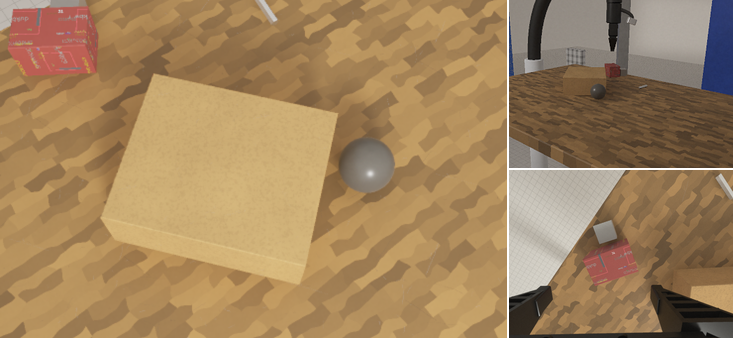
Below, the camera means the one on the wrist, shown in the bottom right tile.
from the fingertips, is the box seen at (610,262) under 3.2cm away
No

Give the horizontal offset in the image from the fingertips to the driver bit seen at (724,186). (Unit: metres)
For the fingers to line up with the driver bit seen at (724,186), the hand should shift 0.175m right.

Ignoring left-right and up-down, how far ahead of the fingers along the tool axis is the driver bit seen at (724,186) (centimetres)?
The remaining forward travel before the fingers are even with the driver bit seen at (724,186) is 10.0cm.

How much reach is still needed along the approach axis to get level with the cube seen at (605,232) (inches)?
The approach-axis offset between the TCP and the cube seen at (605,232) is 3.2in.

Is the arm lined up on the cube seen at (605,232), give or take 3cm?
No

